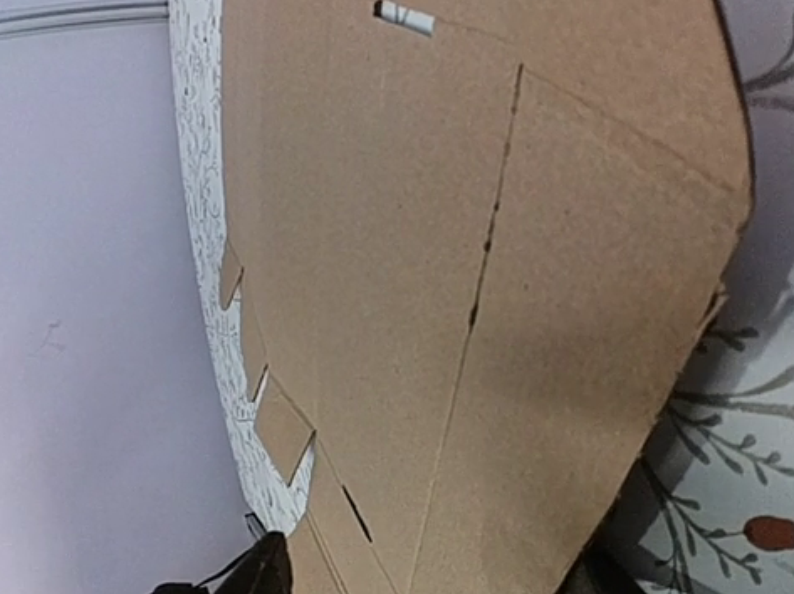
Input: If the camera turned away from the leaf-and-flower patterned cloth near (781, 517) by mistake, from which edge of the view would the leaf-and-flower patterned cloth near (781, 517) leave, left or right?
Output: Right
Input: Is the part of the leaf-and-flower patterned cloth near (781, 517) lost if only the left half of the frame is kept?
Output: Yes
